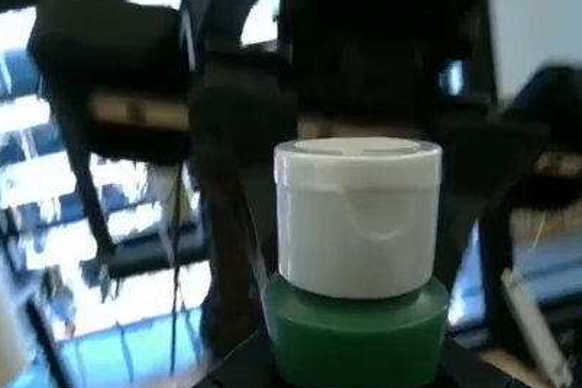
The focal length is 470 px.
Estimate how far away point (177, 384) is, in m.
0.707
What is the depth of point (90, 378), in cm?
229.3
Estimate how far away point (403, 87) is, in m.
0.153
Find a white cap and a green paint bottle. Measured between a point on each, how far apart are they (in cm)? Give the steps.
White cap: pixel (358, 216), depth ≈ 7.0 cm
Green paint bottle: pixel (355, 336), depth ≈ 7.2 cm
Gap across the image ≈ 1.8 cm
Depth gap = 7.2 - 7.0 = 0.2 cm
Straight-line distance = √(gap across the image² + depth gap²) = √(1.8² + 0.2²) = 1.8 cm
